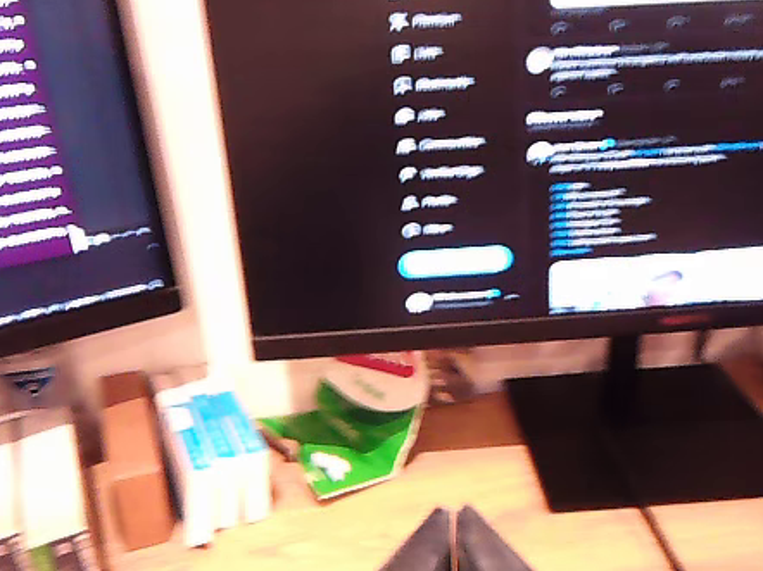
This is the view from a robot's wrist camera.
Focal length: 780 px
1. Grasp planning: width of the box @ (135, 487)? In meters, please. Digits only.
0.032
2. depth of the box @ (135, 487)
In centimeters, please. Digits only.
48.3
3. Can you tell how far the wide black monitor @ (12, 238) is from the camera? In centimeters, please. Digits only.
46.1
